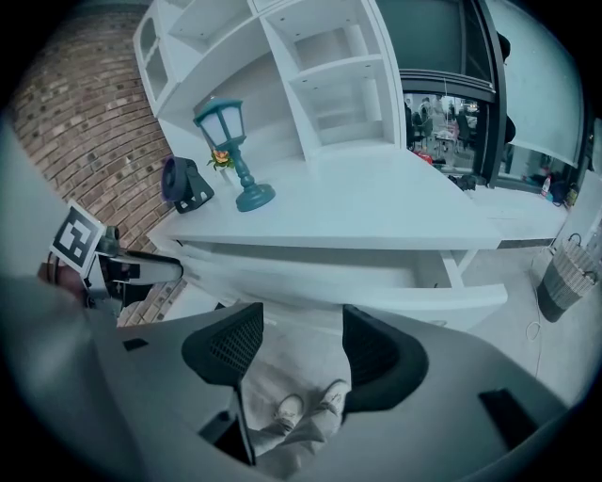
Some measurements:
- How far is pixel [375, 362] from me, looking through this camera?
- 5.2 cm
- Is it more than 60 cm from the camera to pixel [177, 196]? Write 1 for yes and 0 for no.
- 0
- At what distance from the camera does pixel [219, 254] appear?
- 39.2 cm
